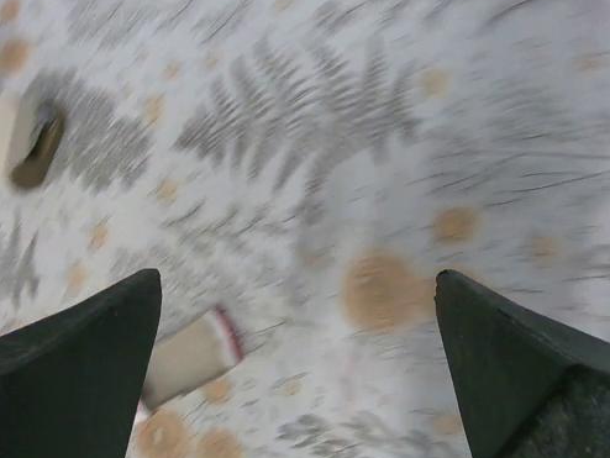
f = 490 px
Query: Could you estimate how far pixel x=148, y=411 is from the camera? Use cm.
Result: 30.1 centimeters
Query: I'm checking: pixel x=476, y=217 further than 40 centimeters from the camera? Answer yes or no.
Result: no
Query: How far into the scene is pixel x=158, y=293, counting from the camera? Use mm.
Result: 146 millimeters
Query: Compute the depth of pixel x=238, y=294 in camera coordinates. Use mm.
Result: 299 millimeters
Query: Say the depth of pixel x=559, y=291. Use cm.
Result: 24.5 centimeters
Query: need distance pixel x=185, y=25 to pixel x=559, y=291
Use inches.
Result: 11.0 inches
